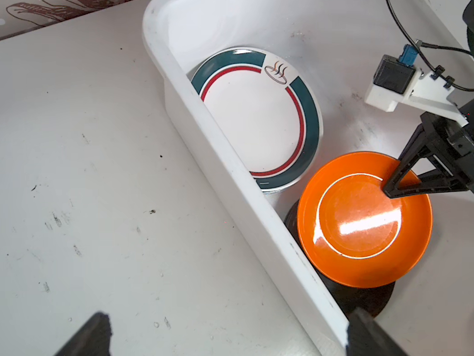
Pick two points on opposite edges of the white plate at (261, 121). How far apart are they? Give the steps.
Actual size ≈ 17.8 cm
Opposite edges: (226, 49), (305, 172)
Apparent size = √((305 − 226)² + (172 − 49)²) = 146 px
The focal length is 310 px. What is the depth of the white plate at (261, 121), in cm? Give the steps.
Distance from the camera = focal length × actual size ÷ apparent size = 310 × 17.8 ÷ 146 = 37.8 cm
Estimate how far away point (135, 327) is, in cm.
31.0
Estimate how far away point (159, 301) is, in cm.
32.3
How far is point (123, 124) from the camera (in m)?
0.372
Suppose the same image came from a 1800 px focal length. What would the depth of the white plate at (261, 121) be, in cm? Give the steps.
Distance from the camera = focal length × actual size ÷ apparent size = 1800 × 17.8 ÷ 146 = 219.5 cm
